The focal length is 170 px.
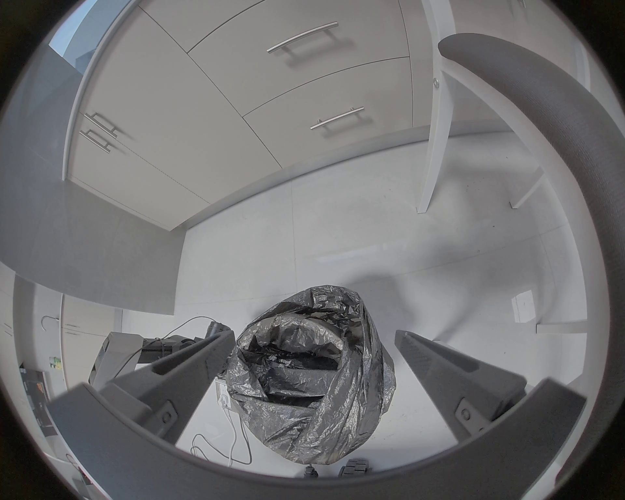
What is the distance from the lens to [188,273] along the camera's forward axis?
0.767m

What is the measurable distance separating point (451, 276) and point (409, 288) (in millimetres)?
119

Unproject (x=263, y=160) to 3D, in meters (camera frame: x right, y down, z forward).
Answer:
(-0.164, -0.300, 0.511)

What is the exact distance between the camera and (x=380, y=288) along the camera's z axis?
16.47 inches

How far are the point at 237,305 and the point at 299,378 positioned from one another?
1.506 feet

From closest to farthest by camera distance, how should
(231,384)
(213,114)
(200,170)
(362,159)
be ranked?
(231,384) < (213,114) < (200,170) < (362,159)

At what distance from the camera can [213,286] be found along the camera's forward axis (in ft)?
2.161

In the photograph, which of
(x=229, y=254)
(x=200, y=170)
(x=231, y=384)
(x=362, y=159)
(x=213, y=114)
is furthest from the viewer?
(x=229, y=254)

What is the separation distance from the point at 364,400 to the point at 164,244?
43.49 inches

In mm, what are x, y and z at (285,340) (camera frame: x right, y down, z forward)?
(-44, 146, 252)

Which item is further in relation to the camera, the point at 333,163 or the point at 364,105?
the point at 333,163

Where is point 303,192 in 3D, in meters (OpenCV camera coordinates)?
(-0.033, -0.220, 0.626)

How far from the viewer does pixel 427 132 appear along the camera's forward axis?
1.490ft

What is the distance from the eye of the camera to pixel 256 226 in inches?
26.30

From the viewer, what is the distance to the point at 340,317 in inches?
9.43

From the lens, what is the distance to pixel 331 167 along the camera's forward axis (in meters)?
0.618

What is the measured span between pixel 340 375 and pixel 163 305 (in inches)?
38.62

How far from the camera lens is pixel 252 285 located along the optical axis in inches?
22.78

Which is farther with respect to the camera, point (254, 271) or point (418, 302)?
point (254, 271)

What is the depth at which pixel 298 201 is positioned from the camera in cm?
62.1

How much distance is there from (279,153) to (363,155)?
32.0 cm

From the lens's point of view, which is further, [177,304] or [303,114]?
[177,304]

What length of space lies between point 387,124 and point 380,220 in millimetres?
299
